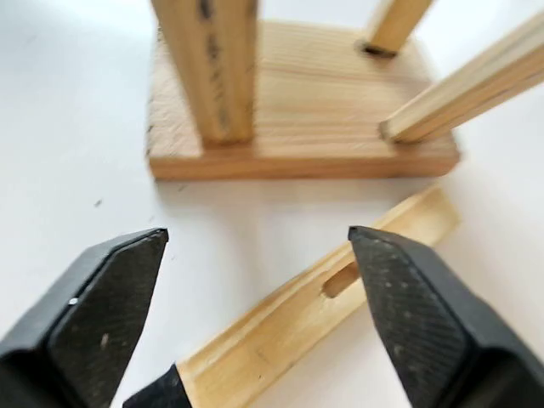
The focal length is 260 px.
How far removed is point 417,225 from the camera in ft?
0.565

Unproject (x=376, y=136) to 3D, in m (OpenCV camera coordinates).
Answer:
(0.079, -0.058, 0.182)

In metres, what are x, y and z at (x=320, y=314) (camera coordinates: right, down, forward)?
(0.030, 0.053, 0.141)

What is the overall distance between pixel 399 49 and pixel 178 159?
0.672ft

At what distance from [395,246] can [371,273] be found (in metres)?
0.016

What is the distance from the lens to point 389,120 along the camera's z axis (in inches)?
7.19

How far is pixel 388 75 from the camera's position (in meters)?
0.209

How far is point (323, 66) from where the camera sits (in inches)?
7.77

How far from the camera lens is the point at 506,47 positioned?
114mm

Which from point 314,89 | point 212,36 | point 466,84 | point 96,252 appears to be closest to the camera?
point 96,252

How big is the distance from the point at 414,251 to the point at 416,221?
4.77 inches

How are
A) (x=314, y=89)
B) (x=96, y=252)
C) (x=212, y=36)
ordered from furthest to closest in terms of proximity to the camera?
1. (x=314, y=89)
2. (x=212, y=36)
3. (x=96, y=252)

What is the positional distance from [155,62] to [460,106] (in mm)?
191

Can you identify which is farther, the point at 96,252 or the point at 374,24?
the point at 374,24

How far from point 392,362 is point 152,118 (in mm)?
170

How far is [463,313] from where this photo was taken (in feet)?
0.175

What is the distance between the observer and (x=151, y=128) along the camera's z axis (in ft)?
0.513

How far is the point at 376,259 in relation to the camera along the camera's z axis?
0.081 meters

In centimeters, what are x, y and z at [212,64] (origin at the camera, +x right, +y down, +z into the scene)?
(-2.3, -6.7, 11.2)

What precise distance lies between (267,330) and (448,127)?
16.8cm

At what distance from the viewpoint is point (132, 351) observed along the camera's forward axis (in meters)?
0.075

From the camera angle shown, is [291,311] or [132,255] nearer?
[132,255]
